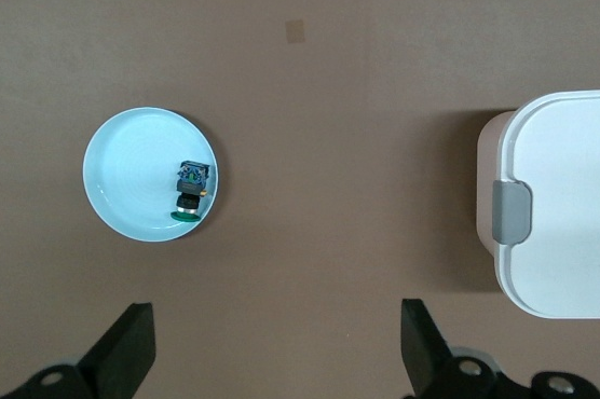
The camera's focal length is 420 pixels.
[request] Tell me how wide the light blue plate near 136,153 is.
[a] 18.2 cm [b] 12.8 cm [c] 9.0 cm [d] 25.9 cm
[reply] [a] 18.2 cm
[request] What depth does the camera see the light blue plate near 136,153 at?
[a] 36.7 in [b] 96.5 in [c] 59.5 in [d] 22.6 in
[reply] [d] 22.6 in
